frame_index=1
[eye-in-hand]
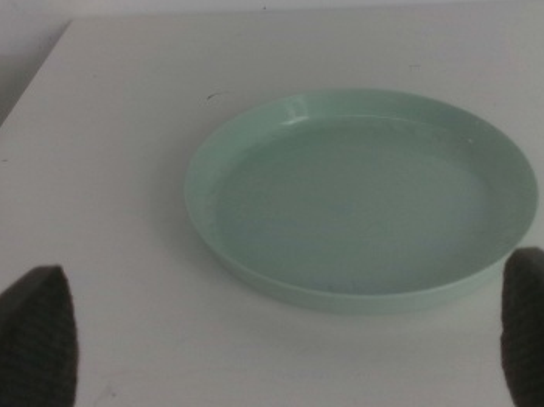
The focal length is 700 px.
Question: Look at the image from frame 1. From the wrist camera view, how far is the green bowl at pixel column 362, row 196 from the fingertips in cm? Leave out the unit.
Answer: 28.5

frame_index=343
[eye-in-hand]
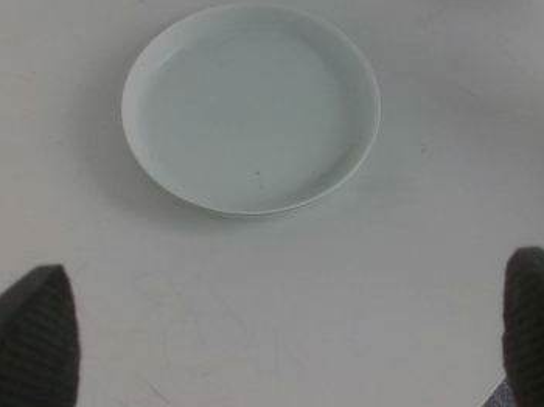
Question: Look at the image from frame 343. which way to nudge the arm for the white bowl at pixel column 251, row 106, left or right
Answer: left

